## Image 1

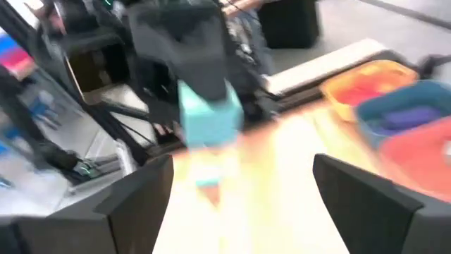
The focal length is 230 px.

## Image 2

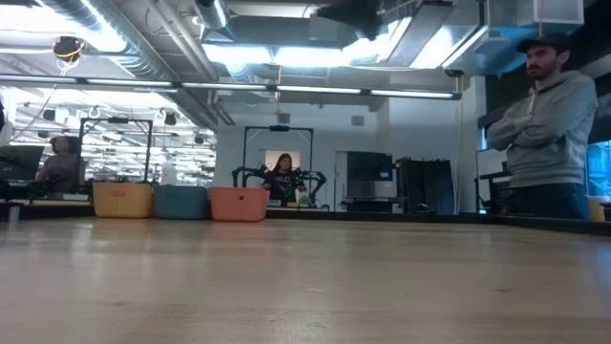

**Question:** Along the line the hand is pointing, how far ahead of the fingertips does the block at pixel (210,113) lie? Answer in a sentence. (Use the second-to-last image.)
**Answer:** That'd be 2.5 cm.

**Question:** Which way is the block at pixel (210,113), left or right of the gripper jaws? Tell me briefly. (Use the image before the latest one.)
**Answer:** My answer: left.

